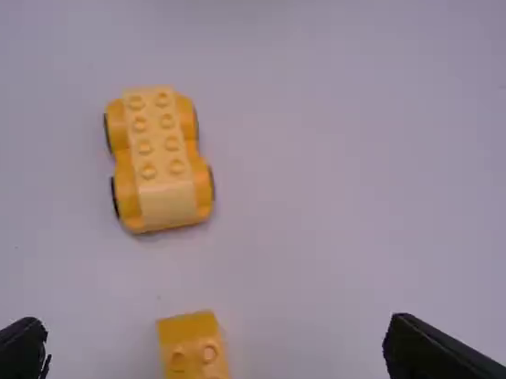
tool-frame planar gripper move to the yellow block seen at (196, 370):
1.0 cm to the left / 7.8 cm down
